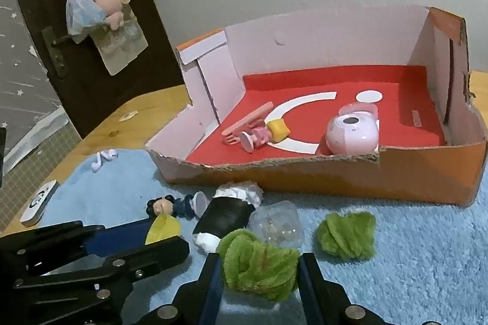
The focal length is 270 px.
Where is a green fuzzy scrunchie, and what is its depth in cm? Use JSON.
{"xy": [257, 267], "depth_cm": 11.3}
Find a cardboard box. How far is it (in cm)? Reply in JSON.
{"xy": [428, 38], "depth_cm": 22.8}
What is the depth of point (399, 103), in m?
0.258
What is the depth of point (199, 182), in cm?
23.7
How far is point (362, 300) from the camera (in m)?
0.132
